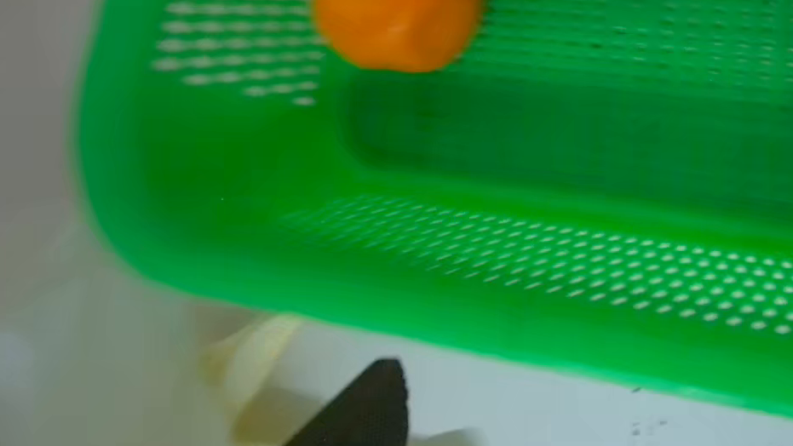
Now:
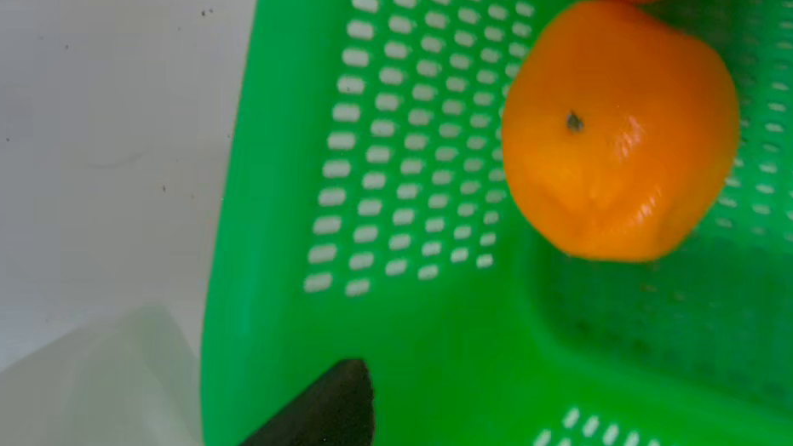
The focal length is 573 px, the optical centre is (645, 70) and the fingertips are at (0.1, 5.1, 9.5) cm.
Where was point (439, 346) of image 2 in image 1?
[262, 144]
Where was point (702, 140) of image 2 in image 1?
out of view
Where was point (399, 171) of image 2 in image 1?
[235, 10]
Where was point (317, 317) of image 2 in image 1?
[165, 94]
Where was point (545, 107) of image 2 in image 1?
out of view
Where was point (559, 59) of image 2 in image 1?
out of view
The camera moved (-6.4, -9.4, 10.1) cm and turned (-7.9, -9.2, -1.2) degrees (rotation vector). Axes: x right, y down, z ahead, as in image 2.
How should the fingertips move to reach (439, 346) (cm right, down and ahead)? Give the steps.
Match in image 1: (262, 144)
Lens distortion: small
With the camera's turn undone = (262, 144) rotated by (7.9, 9.2, 1.2) degrees = (385, 55)
Parallax in y = 55 − 346 = -291 px
Pixels from centre = 55 − 70 = -15 px
Depth = (focal length × move down − pixels from centre × move ahead) / parallax = (573 × (-9.4) − (-15) × 10.1) / (-291) = (-5386.2 − (-151.5)) / (-291) = -5234.7 / (-291) = 18.0 cm
Right of the camera ≈ -6.5 cm
Down from the camera ≈ 8.1 cm
From the fingertips = (right, down, depth) − fingertips = (-6.5, 8.1, 18.0) − (0.1, 5.1, 9.5) = (-6.6, 3.0, 8.5) cm
Is that point where the fingertips would close? no
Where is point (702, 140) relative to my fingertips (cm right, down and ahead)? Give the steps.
Match in image 1: out of view, so can't triangulate
Depth by eye ≈ 16.4 cm
Right of the camera = (x − centre x) × depth / focal length = (702 − 645) × 16.4 / 573 = 1.6 cm
Down from the camera = (y − centre y) × depth / focal length = (140 − 70) × 16.4 / 573 = 2.0 cm
From the fingertips = (right, down, depth) − fingertips = (1.6, 2.0, 16.4) − (0.1, 5.1, 9.5) = (1.5, -3.1, 6.9) cm
Is that point where the fingertips would close? no
